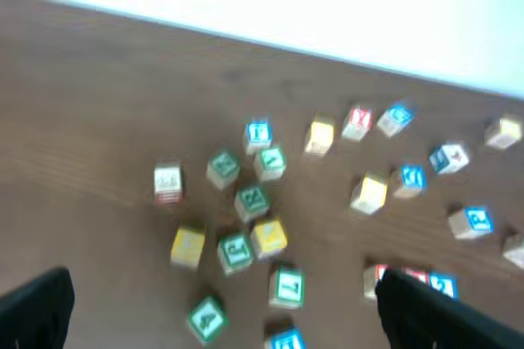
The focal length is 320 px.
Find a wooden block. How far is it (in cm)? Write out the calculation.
Position in the image: (186, 251)
Opposite edges: (183, 264), (192, 229)
Span in the image = √((192 − 183)² + (264 − 229)²) = 36 px
True span ≈ 3.8 cm
Distance from the camera = focal length × true span ÷ span in the image = 320 × 3.8 ÷ 36 = 33.8 cm
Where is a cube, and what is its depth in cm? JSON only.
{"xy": [368, 200], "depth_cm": 38.5}
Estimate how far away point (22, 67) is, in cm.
47.2
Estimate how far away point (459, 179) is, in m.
0.451
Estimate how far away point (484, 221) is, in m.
0.386
